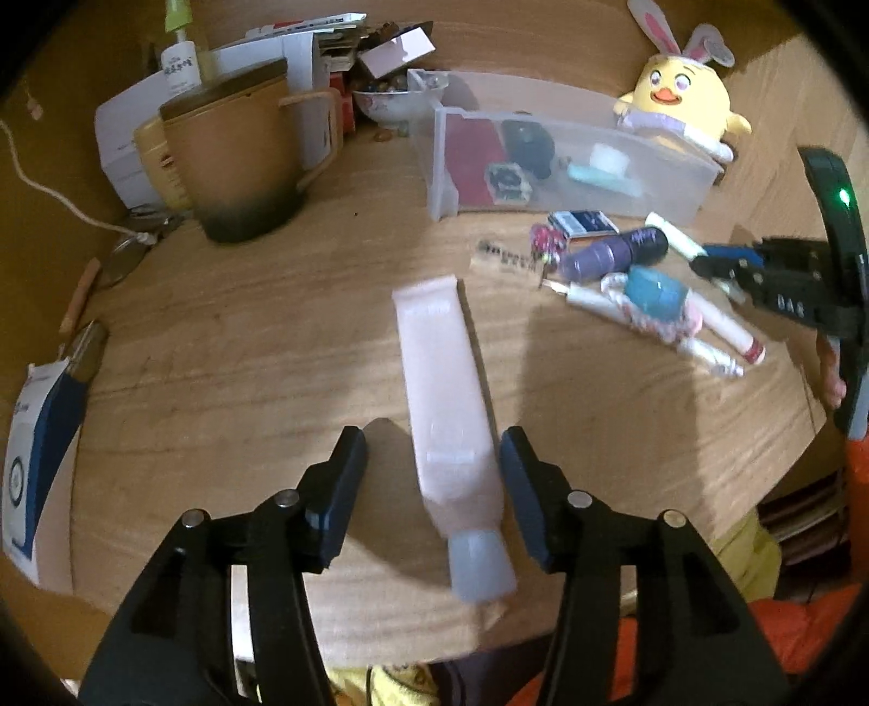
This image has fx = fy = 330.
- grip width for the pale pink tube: 3.1 centimetres
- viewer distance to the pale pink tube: 13.0 centimetres
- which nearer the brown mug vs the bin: the brown mug
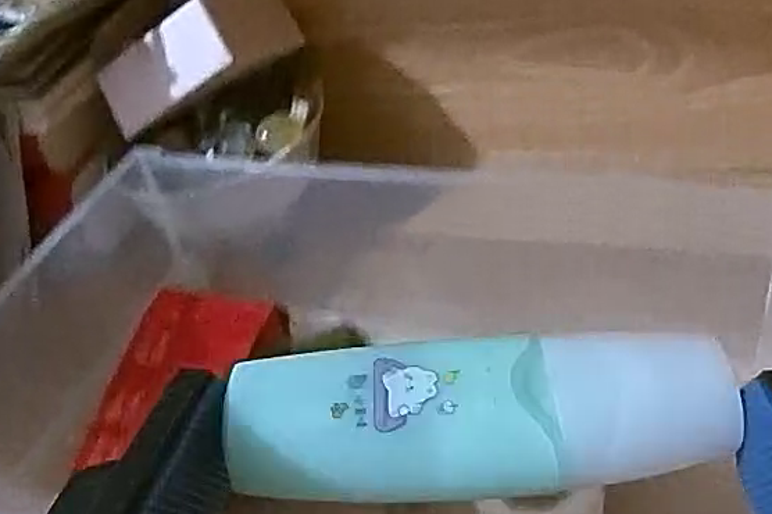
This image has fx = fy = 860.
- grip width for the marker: 2.2 centimetres
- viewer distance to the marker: 10.9 centimetres
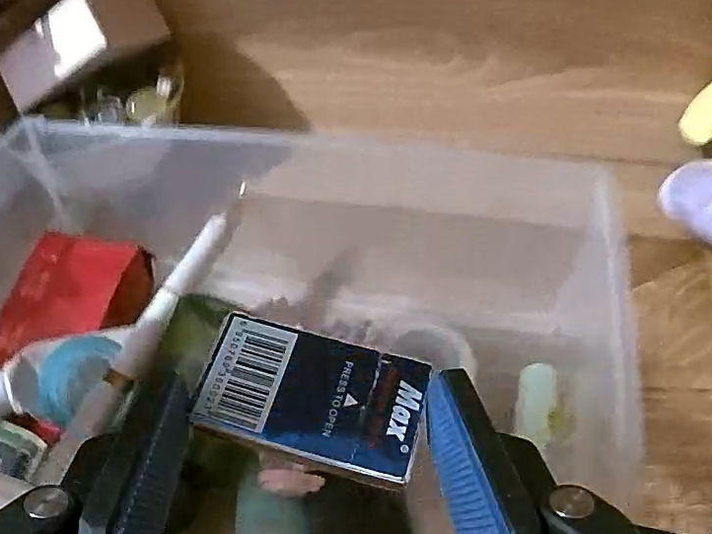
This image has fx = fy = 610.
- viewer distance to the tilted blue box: 12.1 centimetres
